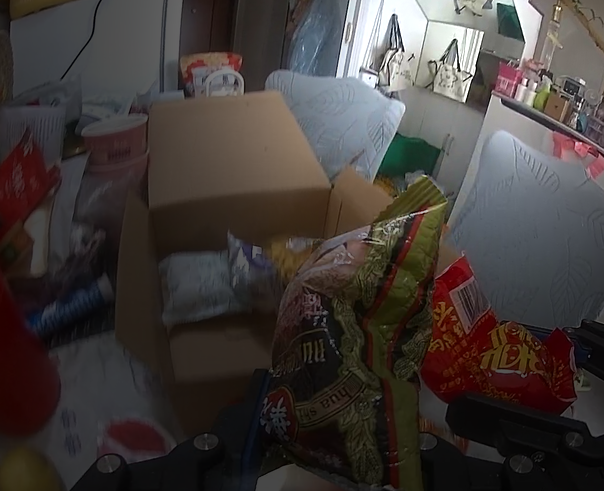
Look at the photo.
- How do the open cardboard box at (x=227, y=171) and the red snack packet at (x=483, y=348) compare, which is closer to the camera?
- The red snack packet.
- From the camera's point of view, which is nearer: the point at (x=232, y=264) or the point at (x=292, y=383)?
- The point at (x=292, y=383).
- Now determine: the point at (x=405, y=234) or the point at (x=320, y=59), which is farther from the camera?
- The point at (x=320, y=59).
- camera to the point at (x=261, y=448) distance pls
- Approximately 7.6 cm.
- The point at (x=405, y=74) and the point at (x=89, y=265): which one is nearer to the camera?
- The point at (x=89, y=265).
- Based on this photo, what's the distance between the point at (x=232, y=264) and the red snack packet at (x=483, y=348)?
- Approximately 26.8 cm.
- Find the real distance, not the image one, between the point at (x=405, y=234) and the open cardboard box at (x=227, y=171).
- Approximately 34.9 cm.
